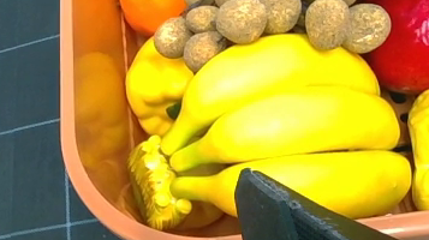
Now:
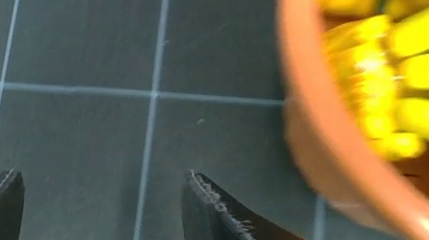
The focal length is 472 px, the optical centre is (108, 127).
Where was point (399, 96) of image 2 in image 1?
[173, 178]
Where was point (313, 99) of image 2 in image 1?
[78, 185]
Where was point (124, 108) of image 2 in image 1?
out of view
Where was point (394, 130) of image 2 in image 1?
[174, 199]
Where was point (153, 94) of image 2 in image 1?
[68, 225]
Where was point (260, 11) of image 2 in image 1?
hidden
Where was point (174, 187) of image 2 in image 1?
out of view
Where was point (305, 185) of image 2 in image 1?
out of view
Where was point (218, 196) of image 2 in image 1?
on the gripper
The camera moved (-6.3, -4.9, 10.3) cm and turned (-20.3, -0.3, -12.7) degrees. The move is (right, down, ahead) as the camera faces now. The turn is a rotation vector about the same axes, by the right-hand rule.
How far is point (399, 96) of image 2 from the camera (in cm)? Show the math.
In image 1: (173, 178)
Lens distortion: small
Without the rotation = (173, 178) rotated by (20.3, 0.3, 12.7) degrees = (183, 23)
Disparity in x = 183 - 399 = -216 px
Pixels from centre = 183 - 108 = 75 px
Depth = (focal length * move right - pixels from centre * move ahead) / disparity = (472 * (-6.3) - 75 * 10.3) / (-216) = (-2973.6 - 772.5) / (-216) = -3746.1 / (-216) = 17.3 cm
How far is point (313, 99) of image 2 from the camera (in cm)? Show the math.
In image 1: (78, 185)
Lens distortion: small
Without the rotation = (78, 185) rotated by (20.3, 0.3, 12.7) degrees = (86, 9)
Disparity in x = 86 - 313 = -227 px
Pixels from centre = 86 - 108 = -22 px
Depth = (focal length * move right - pixels from centre * move ahead) / disparity = (472 * (-6.3) - (-22) * 10.3) / (-227) = (-2973.6 - (-226.6)) / (-227) = -2747 / (-227) = 12.1 cm
